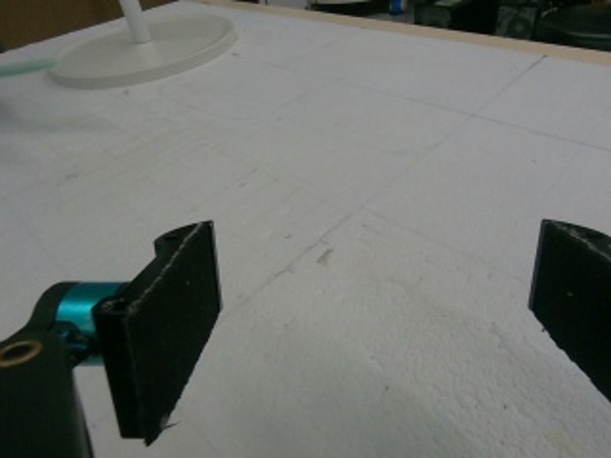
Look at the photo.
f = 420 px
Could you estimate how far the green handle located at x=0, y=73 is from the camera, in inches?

19.8

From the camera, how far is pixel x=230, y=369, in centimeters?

15.9

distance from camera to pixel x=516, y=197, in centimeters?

20.9

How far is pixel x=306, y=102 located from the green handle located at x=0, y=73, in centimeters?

40.1

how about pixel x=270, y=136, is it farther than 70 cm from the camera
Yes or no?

no

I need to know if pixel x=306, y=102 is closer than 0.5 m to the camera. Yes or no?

yes

